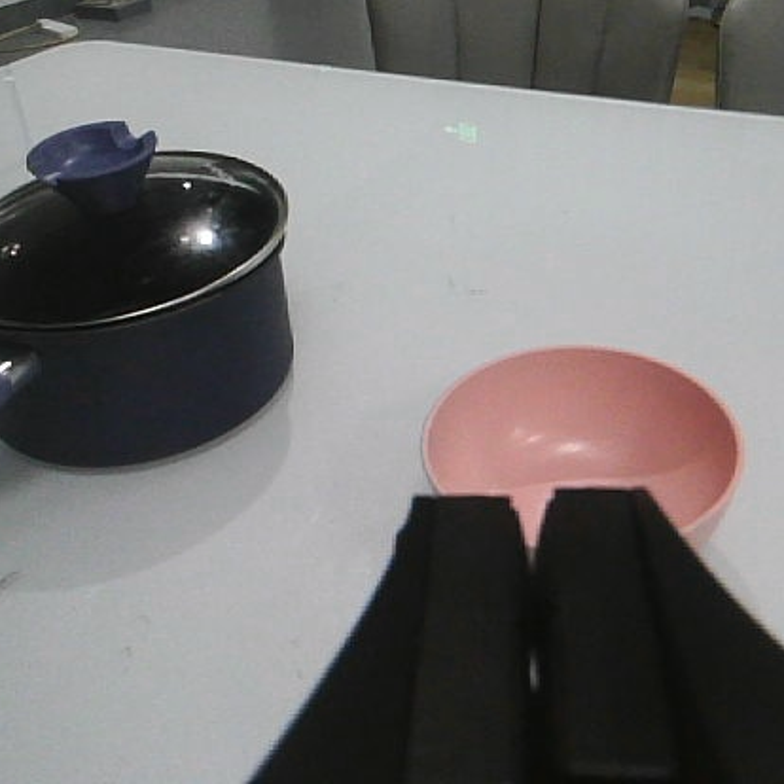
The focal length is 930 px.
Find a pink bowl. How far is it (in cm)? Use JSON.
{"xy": [546, 419], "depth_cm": 45.2}
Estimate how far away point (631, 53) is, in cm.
131.7
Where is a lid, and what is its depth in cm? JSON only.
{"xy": [46, 258], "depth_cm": 45.3}
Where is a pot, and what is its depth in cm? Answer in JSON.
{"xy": [112, 302], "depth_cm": 42.7}
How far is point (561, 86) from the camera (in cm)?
144.0
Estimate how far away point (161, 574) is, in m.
0.40
